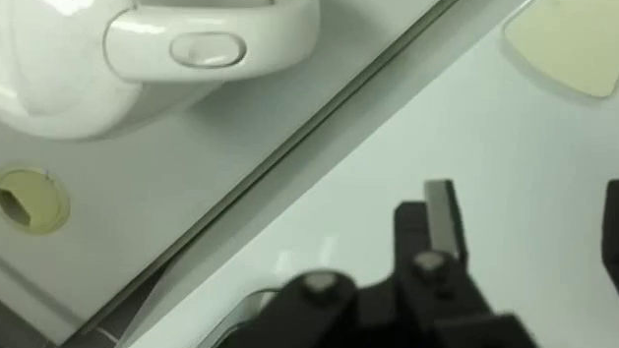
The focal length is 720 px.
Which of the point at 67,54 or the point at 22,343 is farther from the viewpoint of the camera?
the point at 22,343

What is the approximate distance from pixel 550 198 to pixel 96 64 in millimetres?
285

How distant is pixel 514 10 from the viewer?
41.6 cm

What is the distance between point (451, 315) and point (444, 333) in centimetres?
1.1

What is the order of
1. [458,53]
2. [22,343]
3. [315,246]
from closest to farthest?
[458,53] → [315,246] → [22,343]

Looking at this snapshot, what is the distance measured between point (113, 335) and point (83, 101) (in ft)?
1.55

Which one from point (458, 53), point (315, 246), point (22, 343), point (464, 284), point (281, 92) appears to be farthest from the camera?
point (22, 343)

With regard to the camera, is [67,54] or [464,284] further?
[67,54]

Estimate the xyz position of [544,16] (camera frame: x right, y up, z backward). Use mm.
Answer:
(138, 93, -409)

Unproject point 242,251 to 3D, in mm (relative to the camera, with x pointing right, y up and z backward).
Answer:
(-46, -55, -529)

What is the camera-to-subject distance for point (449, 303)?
115 mm

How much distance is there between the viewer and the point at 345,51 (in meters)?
0.62

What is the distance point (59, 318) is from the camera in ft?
2.64

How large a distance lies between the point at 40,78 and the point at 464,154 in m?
0.25

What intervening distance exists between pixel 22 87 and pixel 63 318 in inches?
17.96

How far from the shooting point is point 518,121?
44.5 cm

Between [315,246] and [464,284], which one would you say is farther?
[315,246]

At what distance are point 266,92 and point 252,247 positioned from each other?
17.8 cm

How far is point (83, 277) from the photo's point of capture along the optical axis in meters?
0.78

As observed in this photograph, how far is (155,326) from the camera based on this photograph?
579 mm

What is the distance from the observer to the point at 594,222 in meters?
0.46

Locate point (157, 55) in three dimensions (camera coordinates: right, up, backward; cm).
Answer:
(-7.7, 6.1, -38.4)

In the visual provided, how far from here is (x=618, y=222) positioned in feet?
0.54
